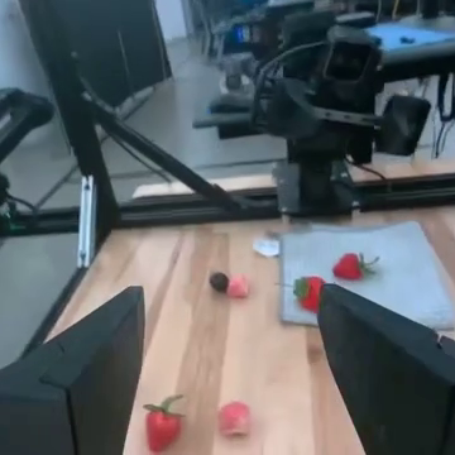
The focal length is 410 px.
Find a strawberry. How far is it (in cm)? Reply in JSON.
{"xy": [162, 418], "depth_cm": 36.3}
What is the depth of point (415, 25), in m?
1.114
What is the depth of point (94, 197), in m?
0.681
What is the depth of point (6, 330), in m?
0.577
